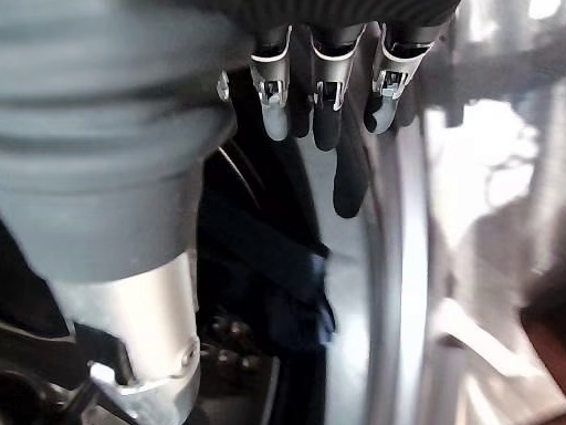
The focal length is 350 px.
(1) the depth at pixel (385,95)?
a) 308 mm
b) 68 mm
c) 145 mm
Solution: c)
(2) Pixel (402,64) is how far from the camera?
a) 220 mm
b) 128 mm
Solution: b)
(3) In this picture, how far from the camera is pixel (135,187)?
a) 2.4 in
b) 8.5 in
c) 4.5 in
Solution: a)
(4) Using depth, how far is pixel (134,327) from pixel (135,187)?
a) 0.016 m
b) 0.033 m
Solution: b)
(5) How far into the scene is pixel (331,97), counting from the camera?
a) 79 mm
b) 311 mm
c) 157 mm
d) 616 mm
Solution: c)
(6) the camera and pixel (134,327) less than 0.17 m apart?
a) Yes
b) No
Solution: a)
